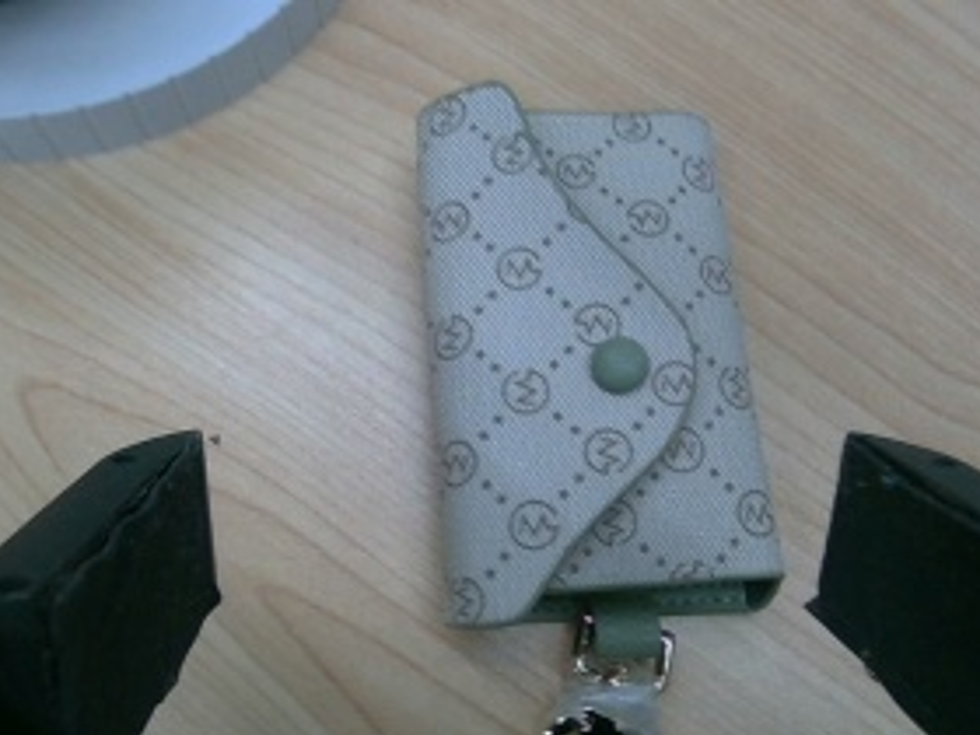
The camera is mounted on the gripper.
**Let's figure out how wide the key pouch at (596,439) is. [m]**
0.060 metres

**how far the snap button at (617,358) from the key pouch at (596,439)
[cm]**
1.5 centimetres

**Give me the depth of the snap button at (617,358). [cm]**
13.5 centimetres

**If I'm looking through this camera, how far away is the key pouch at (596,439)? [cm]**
13.3 centimetres

